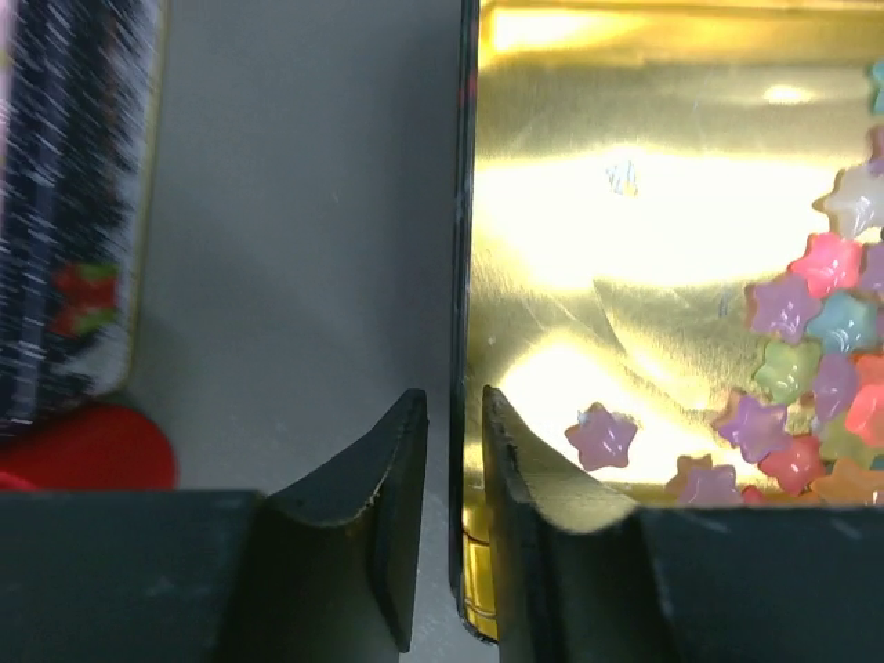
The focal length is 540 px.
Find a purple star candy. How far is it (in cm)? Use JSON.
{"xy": [783, 303], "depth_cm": 17.1}
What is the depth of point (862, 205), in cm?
16.6
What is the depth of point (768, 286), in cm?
17.0
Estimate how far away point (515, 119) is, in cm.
16.3
